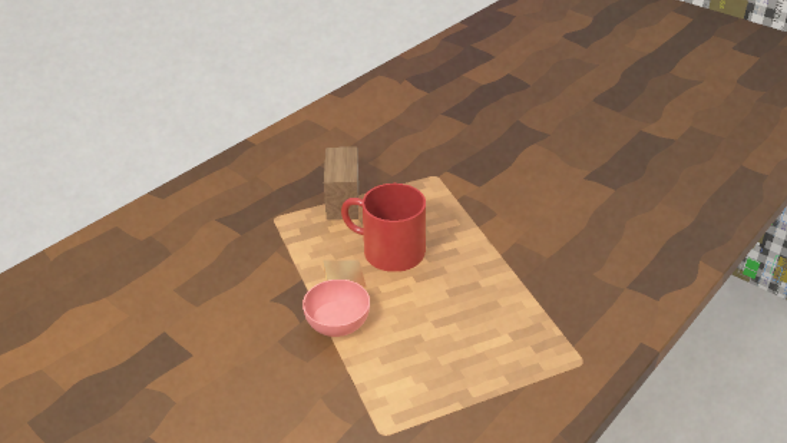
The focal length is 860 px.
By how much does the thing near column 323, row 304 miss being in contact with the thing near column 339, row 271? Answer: Approx. 1.2 cm.
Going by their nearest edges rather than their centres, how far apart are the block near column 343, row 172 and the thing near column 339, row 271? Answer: Approx. 9.0 cm.
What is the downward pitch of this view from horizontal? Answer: Approx. 39 deg.
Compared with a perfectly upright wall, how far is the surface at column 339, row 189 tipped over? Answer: Approx. 2 deg.
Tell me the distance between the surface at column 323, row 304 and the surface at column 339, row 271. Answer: Approx. 6.2 cm.
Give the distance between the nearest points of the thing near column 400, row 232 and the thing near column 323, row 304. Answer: Approx. 6.6 cm.
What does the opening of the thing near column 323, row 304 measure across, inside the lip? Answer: Approx. 8.0 cm.
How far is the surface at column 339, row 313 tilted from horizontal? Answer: Approx. 0 deg.
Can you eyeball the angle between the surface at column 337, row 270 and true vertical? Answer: Approx. 79 deg.
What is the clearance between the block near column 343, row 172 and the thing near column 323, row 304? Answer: Approx. 16.1 cm.
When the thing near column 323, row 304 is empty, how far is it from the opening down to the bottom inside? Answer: Approx. 2.8 cm.
